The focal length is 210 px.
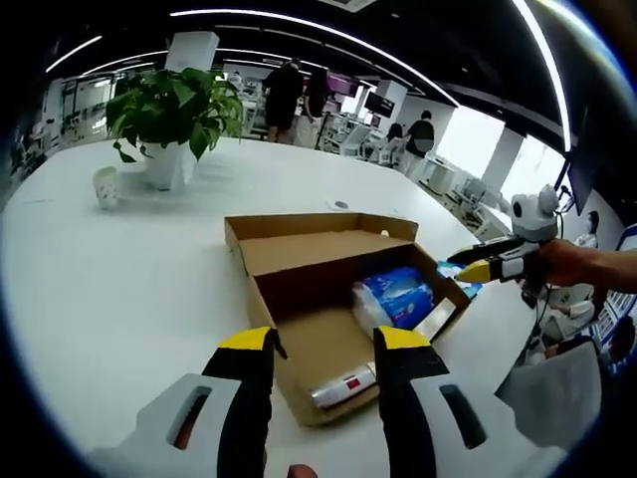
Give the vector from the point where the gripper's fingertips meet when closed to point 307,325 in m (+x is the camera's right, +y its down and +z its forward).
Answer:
(-0.023, 0.069, 0.146)

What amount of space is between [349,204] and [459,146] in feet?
18.409

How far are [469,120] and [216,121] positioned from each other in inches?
240.70

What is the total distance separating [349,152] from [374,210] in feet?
7.581

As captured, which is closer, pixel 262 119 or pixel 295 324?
pixel 295 324

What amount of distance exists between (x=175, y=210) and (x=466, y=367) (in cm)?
65.2

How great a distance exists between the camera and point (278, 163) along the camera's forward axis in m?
0.729

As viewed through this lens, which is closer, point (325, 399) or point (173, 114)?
point (325, 399)

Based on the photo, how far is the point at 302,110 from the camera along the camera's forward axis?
251.3cm

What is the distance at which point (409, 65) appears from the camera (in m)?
3.423

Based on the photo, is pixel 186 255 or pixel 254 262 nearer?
pixel 254 262

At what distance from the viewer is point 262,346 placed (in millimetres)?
86

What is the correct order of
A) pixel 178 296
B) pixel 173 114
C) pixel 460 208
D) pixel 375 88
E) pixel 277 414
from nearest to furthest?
1. pixel 277 414
2. pixel 178 296
3. pixel 173 114
4. pixel 460 208
5. pixel 375 88

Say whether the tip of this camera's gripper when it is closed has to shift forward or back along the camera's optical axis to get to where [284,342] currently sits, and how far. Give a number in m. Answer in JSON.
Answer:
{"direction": "forward", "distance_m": 0.114}

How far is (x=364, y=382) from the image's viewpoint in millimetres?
195

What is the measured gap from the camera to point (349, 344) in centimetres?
26.3

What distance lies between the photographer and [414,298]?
0.285 metres

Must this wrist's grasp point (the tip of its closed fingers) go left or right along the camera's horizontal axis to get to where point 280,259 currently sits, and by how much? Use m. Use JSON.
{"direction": "left", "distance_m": 0.054}

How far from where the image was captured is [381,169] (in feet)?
3.804

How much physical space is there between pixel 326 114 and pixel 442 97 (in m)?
4.181

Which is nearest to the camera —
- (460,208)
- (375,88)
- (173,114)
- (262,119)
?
(173,114)

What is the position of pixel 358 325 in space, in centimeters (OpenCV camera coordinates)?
(4.9, 13.1, 29.3)

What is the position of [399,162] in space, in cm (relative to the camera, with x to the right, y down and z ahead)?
(142.0, -144.1, 371.2)

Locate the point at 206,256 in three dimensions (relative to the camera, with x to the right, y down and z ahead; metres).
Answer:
(-0.197, 0.031, 0.308)

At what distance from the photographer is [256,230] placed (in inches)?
13.54

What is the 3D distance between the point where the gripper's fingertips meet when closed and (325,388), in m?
0.122

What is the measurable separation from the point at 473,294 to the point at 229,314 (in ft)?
1.616
